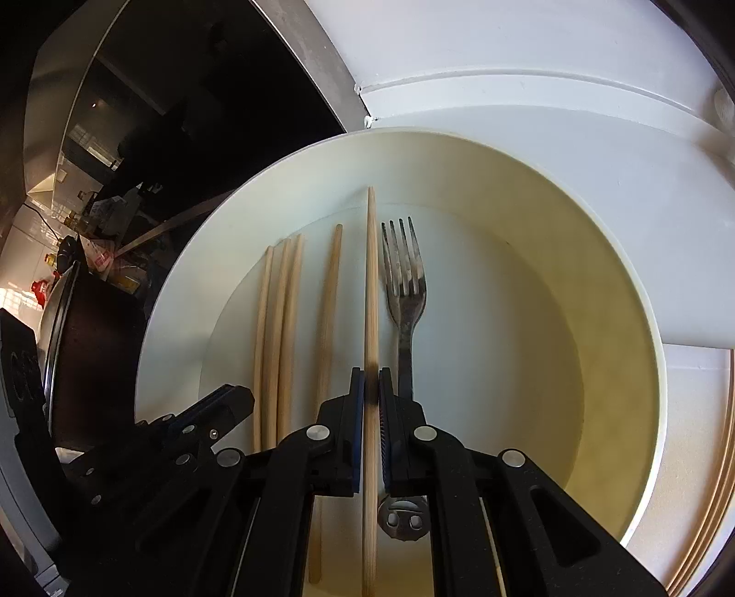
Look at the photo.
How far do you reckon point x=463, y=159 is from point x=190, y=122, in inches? The distance is about 10.9 in.
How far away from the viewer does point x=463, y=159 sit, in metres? Roughly 0.115 m from the viewpoint.
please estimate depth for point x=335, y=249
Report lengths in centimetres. 17.9 cm.
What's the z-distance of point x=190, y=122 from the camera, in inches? About 7.9 in from the camera.
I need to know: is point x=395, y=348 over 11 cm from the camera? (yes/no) yes
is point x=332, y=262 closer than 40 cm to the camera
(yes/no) yes
